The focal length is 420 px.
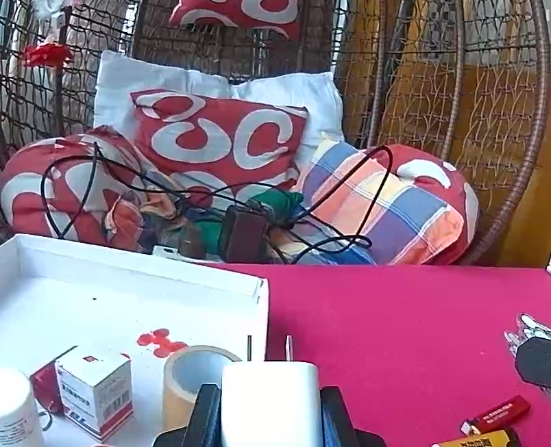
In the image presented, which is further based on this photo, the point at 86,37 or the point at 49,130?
the point at 86,37

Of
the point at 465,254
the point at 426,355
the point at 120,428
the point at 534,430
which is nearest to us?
the point at 120,428

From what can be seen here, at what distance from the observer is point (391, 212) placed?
0.61 meters

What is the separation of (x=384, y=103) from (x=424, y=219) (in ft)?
1.60

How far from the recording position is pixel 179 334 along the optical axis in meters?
0.33

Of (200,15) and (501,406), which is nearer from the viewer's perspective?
(501,406)

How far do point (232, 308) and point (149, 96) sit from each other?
1.938ft

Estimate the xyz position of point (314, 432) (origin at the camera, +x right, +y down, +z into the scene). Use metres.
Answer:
(0.010, 0.050, 0.093)

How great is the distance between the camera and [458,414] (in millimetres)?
288

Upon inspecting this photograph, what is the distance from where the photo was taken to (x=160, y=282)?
366 millimetres

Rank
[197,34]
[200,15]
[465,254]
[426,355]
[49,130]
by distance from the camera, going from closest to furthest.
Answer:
[426,355] → [465,254] → [49,130] → [200,15] → [197,34]

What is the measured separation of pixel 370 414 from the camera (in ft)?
0.91

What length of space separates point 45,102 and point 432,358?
0.77 m

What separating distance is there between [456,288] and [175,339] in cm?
36.2

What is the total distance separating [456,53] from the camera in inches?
31.41

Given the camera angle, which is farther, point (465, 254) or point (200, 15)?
point (200, 15)

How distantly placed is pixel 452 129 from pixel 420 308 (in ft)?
1.65

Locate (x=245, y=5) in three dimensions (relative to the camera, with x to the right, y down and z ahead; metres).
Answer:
(-0.066, -0.511, 0.885)

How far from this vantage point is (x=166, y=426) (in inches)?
8.61

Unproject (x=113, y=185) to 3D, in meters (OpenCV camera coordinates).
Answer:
(-0.204, -0.053, 0.510)

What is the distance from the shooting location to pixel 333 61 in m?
1.03

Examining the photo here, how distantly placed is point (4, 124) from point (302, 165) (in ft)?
1.97

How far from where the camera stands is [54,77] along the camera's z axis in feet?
2.35
